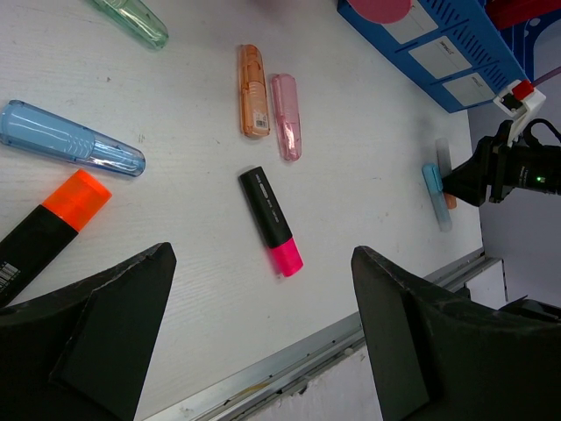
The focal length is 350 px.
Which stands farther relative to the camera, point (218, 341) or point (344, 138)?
point (344, 138)

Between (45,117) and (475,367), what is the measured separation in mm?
241

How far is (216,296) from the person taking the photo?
28.9 centimetres

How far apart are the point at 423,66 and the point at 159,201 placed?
41.9 centimetres

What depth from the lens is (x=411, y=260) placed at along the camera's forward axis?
49.7cm

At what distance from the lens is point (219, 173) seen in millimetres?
296

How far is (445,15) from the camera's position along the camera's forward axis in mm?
386

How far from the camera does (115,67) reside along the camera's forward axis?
245 mm

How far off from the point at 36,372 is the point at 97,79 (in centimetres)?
22.5

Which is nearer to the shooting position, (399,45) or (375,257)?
(375,257)

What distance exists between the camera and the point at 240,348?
0.301 m

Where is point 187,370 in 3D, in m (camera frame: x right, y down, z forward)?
(-0.068, 0.123, 0.268)

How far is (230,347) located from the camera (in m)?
0.295

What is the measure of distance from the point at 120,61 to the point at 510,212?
2.497 ft

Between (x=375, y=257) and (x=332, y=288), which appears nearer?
(x=375, y=257)

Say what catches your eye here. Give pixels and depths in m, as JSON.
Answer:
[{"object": "pink-and-black highlighter", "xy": [270, 220], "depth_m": 0.312}]

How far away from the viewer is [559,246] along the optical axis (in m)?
0.656

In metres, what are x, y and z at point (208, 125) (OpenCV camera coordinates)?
(-0.056, -0.075, 0.291)
